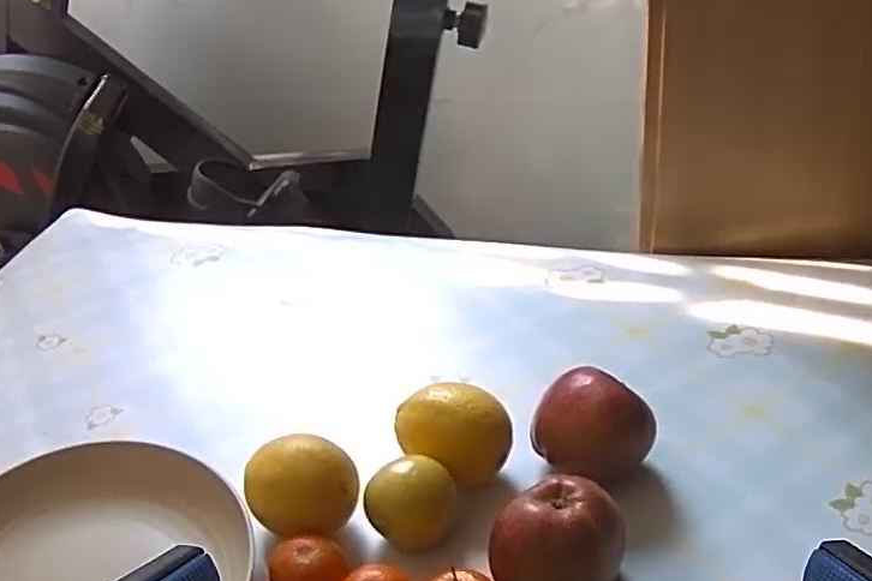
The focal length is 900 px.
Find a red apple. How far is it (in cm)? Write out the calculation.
Pixel: (555, 549)
Opposite edges: (491, 534), (624, 552)
Size in pixels = √((624 - 491)² + (552 - 534)²) = 134 px
Physical size ≈ 6.3 cm
Distance = focal length · physical size / size in pixels = 900 · 6.3 / 134 = 42.3 cm
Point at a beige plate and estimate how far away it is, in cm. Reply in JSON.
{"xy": [55, 527], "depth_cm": 45.4}
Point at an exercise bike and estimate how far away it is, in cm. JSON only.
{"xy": [55, 120], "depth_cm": 105.7}
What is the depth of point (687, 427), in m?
0.53
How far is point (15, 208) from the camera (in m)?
1.14
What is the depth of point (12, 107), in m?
1.05
